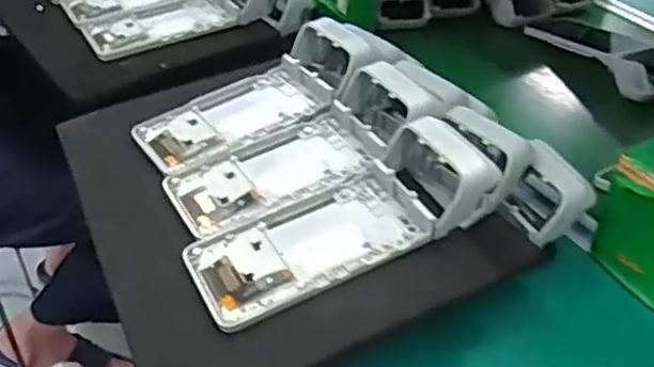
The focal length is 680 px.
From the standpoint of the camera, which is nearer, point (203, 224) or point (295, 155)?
point (203, 224)

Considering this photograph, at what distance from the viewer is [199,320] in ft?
1.448

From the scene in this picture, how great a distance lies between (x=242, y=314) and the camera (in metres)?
0.442

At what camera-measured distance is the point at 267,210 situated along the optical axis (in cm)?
51.2

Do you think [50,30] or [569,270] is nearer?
[569,270]

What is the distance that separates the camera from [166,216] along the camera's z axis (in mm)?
510

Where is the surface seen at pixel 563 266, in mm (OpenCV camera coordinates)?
(202, 71, 578)

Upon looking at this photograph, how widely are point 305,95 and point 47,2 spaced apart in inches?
16.15

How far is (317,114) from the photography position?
59.9 cm

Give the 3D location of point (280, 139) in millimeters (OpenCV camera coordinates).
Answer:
(-40, -38, 578)

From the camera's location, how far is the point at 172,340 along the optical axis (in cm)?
43.0

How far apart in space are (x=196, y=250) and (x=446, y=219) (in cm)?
17.9

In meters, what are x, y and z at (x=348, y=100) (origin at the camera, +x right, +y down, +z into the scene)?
(0.019, -0.073, 0.595)

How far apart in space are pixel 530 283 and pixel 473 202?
0.368 ft

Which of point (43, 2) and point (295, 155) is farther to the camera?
point (43, 2)

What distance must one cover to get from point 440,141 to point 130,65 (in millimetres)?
384

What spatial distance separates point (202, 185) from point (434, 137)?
185mm

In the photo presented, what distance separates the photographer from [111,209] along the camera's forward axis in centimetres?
51.5

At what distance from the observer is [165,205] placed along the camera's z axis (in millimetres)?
519

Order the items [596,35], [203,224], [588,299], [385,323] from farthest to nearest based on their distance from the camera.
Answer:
[596,35] → [588,299] → [203,224] → [385,323]

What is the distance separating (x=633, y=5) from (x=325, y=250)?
839 millimetres

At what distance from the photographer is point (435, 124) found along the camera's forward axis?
0.517 meters

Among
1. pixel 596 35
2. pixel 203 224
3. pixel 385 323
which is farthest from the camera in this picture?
pixel 596 35
